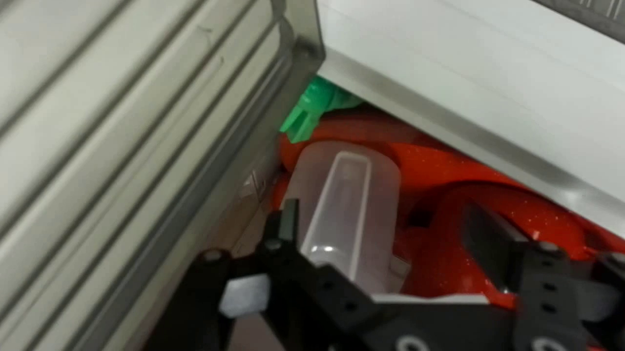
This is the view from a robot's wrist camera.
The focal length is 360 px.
Input: I need the depth offset of pixel (470, 27) relative to pixel (558, 311), please. (in m)
Output: 0.060 meters
Input: Tell me the distance from the viewpoint to pixel (595, 314). (in m)
Output: 0.115 meters
Input: Tell me how far into the scene pixel (532, 287) sits, measured from the camera. (in m)
Output: 0.092 meters
Input: Report the depth value at pixel (225, 302). (in m)
Output: 0.109 meters
Input: I'd like the distance from the camera to pixel (369, 330). (in m)
Output: 0.075 meters
